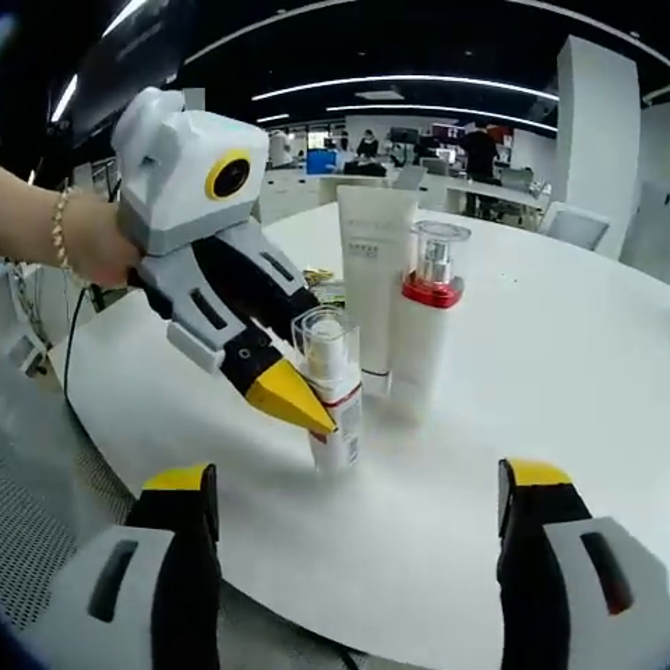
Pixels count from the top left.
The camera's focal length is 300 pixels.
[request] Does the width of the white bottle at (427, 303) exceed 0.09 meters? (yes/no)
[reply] No
